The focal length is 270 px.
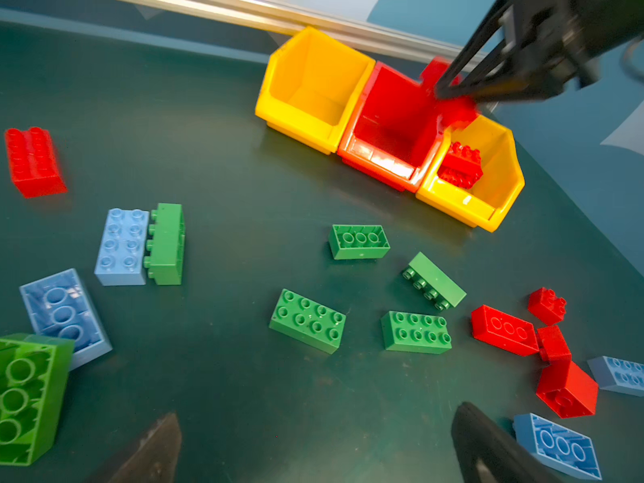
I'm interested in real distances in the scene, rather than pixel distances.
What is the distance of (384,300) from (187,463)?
22.0cm

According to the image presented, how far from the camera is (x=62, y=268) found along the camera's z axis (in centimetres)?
21.4

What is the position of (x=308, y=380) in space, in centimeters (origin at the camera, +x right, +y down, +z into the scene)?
(-1.2, 11.3, 22.5)

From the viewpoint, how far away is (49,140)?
0.256 meters

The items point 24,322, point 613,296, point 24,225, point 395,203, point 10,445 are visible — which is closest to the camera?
point 10,445

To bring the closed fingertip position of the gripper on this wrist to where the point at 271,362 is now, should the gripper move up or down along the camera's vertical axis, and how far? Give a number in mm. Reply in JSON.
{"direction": "down", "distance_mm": 39}

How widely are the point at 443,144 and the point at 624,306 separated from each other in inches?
15.29

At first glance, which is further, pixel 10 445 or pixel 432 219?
pixel 432 219

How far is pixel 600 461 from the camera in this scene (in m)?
0.272

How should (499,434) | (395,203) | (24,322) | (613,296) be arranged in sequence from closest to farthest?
(499,434), (24,322), (395,203), (613,296)

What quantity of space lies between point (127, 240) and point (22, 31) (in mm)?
368

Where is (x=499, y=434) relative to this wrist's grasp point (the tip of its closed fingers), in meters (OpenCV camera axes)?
(0.056, -0.007, -0.014)

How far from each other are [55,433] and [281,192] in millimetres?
276

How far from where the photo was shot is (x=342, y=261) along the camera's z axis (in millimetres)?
310

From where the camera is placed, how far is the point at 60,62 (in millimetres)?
348

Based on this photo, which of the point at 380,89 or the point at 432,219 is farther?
the point at 380,89

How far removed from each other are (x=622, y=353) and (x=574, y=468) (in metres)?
0.238

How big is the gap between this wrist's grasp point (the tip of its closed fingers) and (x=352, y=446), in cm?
15.5

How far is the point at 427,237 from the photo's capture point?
0.379 m

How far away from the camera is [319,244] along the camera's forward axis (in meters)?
0.313

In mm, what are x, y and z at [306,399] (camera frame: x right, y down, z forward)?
(-14, 123, 216)

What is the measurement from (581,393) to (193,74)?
0.609 meters

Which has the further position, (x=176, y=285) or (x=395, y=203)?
(x=395, y=203)

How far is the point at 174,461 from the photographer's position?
8.1 centimetres

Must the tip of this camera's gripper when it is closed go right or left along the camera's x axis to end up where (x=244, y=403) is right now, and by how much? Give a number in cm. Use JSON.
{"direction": "left", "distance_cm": 5.6}

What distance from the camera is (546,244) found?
0.465m

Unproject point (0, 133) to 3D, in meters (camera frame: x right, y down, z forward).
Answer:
(-0.321, -0.101, 0.266)
